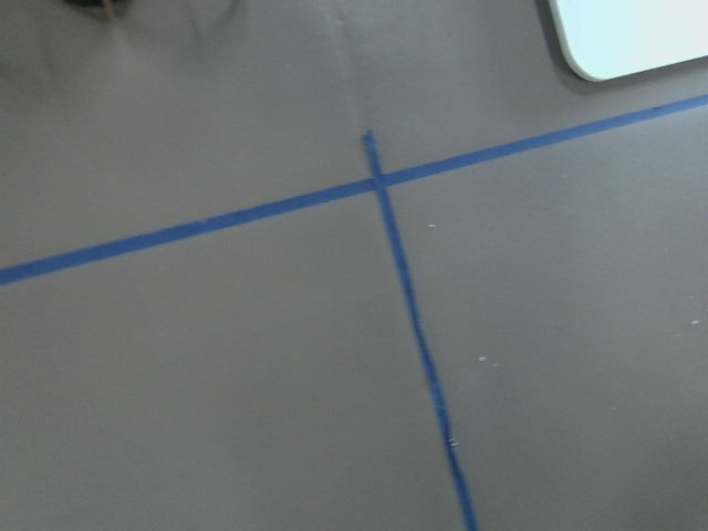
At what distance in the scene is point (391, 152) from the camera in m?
0.401

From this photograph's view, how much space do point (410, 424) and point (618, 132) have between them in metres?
0.327

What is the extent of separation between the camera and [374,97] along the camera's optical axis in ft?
1.309

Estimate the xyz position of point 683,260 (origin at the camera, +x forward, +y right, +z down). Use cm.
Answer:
(49.3, 31.5, -0.8)

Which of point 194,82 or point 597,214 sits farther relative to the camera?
point 597,214

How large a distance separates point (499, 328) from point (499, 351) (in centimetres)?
1.9

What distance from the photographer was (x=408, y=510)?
15.32 inches

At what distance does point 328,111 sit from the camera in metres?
0.386

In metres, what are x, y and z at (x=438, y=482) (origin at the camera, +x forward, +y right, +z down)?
(0.398, 0.065, 0.166)

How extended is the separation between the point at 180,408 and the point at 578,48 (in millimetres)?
448

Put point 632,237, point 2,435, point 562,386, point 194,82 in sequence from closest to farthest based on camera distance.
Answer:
point 2,435
point 194,82
point 562,386
point 632,237

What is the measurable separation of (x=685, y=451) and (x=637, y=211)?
231 mm

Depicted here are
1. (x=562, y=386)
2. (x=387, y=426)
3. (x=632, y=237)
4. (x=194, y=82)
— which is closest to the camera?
(x=194, y=82)

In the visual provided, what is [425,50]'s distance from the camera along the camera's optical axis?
1.363 feet

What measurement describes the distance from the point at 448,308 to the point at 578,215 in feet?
0.502

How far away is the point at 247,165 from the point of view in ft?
1.197

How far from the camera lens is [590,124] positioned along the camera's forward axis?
1.525 ft

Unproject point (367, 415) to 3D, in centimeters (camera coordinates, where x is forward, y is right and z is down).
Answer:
(38.3, 1.0, 10.9)

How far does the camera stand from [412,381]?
39.6cm

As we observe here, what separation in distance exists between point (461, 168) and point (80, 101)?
0.921 feet

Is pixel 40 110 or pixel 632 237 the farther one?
pixel 632 237

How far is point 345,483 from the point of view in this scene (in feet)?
1.230
